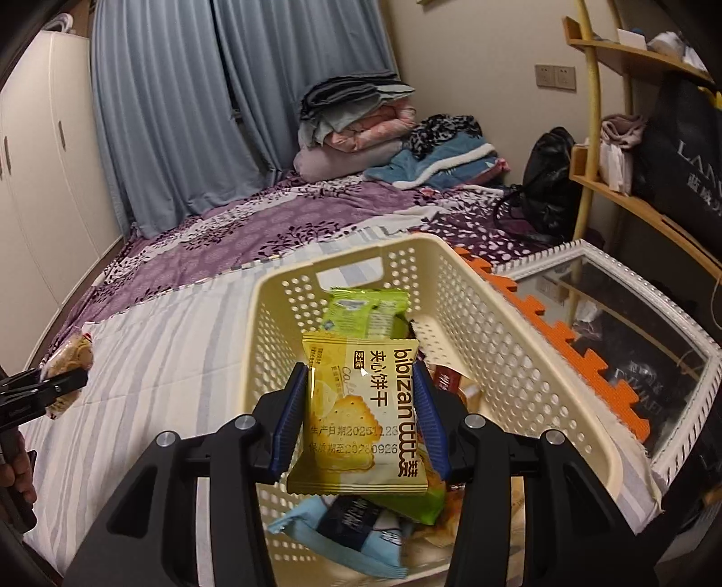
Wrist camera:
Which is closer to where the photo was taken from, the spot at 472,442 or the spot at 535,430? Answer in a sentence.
Between the spot at 472,442 and the spot at 535,430, the one more in the foreground is the spot at 472,442.
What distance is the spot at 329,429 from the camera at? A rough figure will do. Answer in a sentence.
From the viewpoint of this photo, the spot at 329,429 is 10 cm away.
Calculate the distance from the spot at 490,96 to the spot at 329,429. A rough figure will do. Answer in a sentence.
The 3D distance between the spot at 490,96 and the spot at 329,429 comes to 126 cm.
